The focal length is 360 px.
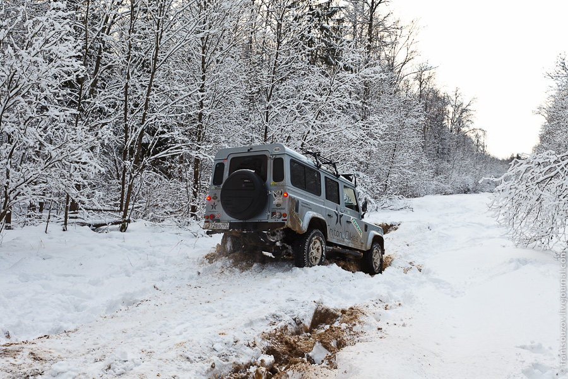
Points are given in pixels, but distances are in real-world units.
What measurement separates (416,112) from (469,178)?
65.8 ft

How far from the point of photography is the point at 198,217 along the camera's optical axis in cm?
1141

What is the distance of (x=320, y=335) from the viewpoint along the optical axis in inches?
174

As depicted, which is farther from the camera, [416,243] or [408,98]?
[408,98]

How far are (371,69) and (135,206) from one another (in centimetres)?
913

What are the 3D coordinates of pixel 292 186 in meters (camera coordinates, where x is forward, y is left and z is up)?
(6.69, -0.16, 0.06)

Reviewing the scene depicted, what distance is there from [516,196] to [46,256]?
354 inches

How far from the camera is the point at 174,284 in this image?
602 cm

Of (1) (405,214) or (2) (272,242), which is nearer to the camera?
(2) (272,242)

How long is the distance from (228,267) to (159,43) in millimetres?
6334

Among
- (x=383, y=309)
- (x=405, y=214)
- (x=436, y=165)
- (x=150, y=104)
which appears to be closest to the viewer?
(x=383, y=309)

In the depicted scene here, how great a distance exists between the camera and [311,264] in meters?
6.85

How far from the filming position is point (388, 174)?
2106cm

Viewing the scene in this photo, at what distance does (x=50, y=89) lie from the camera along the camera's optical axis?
6180 millimetres

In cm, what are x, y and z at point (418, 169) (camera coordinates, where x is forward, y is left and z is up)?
(2573, -949, 141)

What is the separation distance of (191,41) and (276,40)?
3564 mm

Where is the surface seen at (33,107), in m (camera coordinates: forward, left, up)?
(6.16, 4.24, 1.38)

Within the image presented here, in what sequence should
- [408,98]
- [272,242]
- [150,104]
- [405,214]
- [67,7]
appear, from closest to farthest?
[272,242] → [67,7] → [150,104] → [405,214] → [408,98]

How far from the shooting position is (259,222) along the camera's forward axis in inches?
258

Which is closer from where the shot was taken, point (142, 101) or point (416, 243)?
point (142, 101)

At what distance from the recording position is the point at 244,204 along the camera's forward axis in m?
6.51

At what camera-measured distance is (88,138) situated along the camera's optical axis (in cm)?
662

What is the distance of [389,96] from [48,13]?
1866 centimetres
